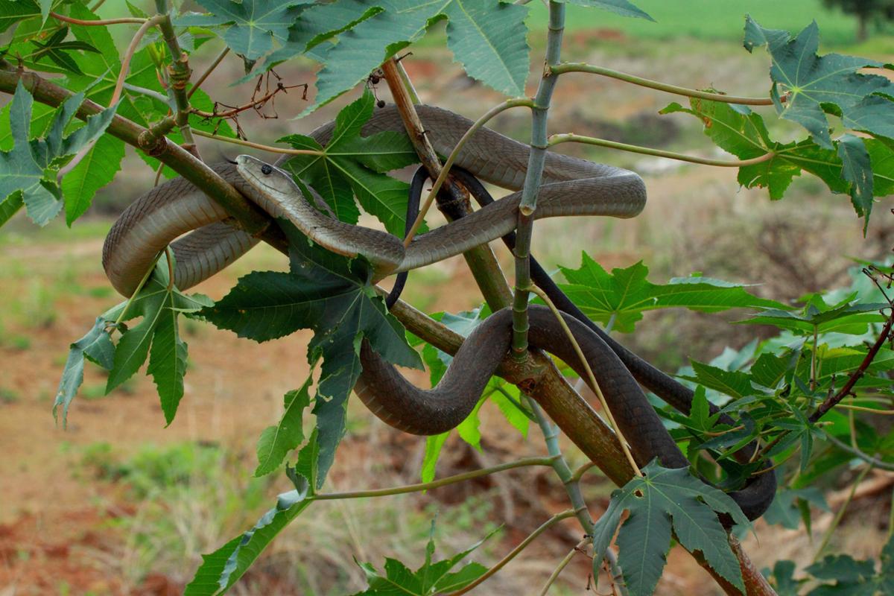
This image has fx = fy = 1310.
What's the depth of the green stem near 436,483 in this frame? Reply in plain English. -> In camera coordinates, the green stem near 436,483 has a depth of 1197 millimetres.
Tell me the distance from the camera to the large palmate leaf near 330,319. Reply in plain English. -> Looking through the camera, the large palmate leaf near 330,319 is about 1066 millimetres away.
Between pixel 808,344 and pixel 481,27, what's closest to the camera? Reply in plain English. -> Depth-wise, of pixel 808,344 and pixel 481,27, the nearer is pixel 481,27.
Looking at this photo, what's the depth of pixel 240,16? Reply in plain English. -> Pixel 240,16 appears at a camera distance of 1033 millimetres.
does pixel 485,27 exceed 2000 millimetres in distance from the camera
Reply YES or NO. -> NO
